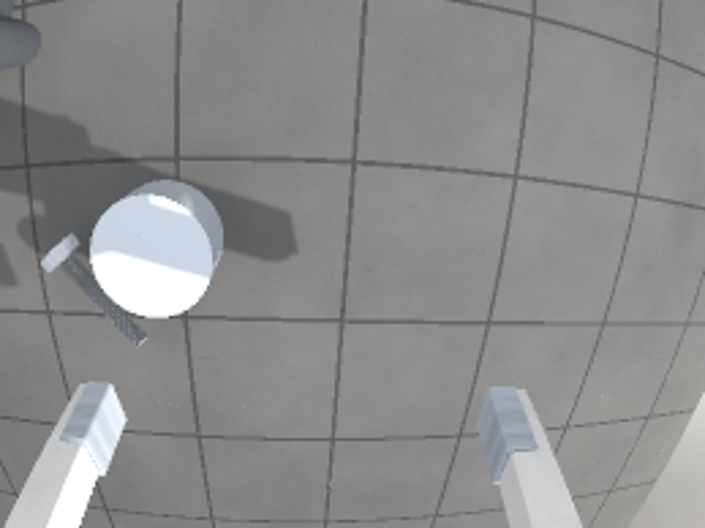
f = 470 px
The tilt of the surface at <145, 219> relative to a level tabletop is 0°.
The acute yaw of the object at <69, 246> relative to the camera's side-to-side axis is 55°.
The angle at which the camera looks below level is 68°.
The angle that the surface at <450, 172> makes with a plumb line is 90°.
